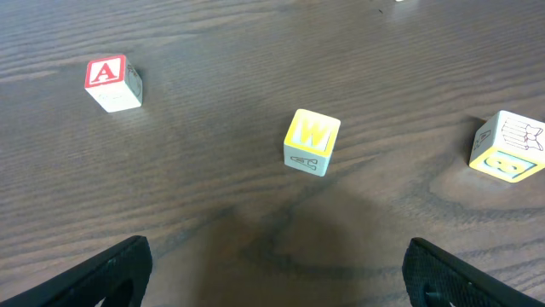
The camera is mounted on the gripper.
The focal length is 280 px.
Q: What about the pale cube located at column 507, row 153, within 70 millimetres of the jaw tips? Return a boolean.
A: false
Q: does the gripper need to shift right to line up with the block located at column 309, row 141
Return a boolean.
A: true
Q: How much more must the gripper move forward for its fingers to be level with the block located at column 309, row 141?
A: 88 millimetres
